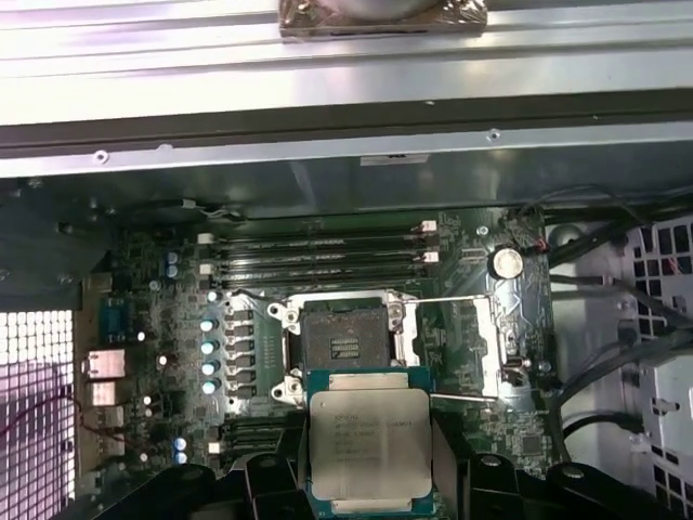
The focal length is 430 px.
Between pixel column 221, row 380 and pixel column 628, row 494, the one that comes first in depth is pixel column 628, row 494.
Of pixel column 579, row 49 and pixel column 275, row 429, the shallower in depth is pixel column 275, row 429.
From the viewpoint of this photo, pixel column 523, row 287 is 0.294 m away.
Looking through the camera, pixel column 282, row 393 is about 0.291 m away.
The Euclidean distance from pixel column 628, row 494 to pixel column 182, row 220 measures 0.274 m.
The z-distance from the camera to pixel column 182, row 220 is 0.292 m.
